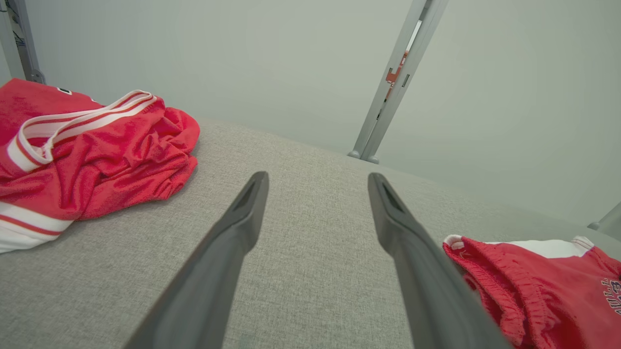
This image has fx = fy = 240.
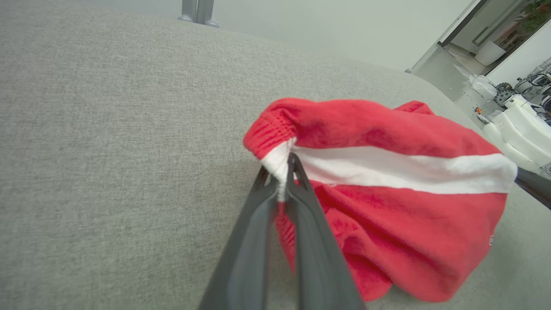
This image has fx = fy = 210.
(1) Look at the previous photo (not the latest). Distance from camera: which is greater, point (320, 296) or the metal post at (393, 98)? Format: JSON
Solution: {"answer": "metal post at (393, 98)"}
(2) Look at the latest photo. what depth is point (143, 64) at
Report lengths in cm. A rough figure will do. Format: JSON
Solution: {"answer_cm": 18}
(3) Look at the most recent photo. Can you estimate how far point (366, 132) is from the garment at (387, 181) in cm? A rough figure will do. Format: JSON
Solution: {"answer_cm": 4}
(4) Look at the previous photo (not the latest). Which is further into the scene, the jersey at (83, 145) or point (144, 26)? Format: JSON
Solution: {"answer": "point (144, 26)"}
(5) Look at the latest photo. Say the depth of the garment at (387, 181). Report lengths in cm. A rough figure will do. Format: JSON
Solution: {"answer_cm": 12}
